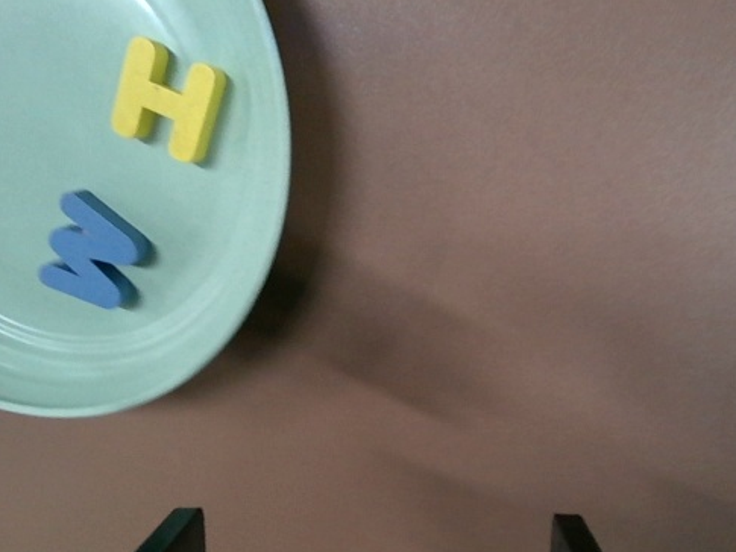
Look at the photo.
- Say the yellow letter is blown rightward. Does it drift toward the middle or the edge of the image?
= the middle
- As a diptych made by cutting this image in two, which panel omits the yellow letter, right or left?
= right
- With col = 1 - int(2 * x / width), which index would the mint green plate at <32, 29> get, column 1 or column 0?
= column 1
